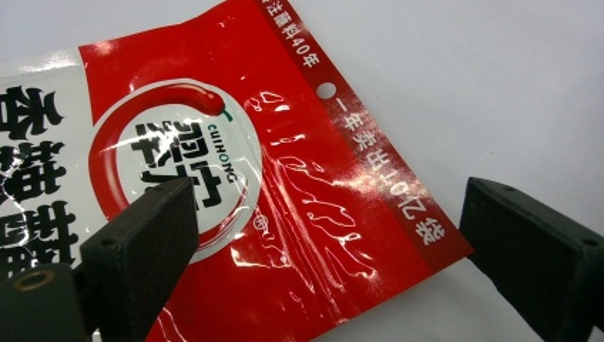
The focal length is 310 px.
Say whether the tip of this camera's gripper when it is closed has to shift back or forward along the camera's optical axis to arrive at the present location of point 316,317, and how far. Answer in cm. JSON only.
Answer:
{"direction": "back", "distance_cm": 2.2}

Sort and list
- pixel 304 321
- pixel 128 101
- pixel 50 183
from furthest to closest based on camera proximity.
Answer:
pixel 128 101 > pixel 50 183 > pixel 304 321

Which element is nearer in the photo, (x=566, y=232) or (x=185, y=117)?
(x=566, y=232)

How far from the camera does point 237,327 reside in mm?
91

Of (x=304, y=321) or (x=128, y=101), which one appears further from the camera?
(x=128, y=101)

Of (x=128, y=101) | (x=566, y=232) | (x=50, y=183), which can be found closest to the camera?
(x=566, y=232)

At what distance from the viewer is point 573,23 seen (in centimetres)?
18.1

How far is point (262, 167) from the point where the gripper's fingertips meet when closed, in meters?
0.025

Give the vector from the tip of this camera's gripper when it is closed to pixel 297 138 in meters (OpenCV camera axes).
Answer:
(-0.010, -0.021, 0.006)

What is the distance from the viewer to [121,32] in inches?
6.11

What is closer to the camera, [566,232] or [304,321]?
[566,232]

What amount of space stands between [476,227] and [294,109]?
7.7 cm

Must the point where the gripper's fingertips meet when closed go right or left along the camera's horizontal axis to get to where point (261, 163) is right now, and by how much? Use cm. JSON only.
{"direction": "left", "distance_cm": 2.4}

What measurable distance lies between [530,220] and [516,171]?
79 millimetres

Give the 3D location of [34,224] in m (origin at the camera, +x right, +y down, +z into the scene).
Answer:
(-0.090, 0.018, 0.103)

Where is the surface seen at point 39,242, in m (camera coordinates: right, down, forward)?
(-0.086, 0.023, 0.101)

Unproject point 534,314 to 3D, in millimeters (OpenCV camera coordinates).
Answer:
(51, 31, 67)

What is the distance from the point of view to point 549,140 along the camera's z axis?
14.1cm

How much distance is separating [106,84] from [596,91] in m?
0.238

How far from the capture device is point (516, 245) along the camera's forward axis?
7.1cm

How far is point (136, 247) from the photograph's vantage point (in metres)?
0.061

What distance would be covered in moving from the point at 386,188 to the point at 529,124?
0.305 ft

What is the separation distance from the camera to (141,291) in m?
0.063

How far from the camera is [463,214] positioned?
8.9cm

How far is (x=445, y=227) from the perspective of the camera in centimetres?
9.3

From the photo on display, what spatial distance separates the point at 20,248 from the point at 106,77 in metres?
0.079

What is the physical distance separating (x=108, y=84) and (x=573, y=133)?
0.215 m
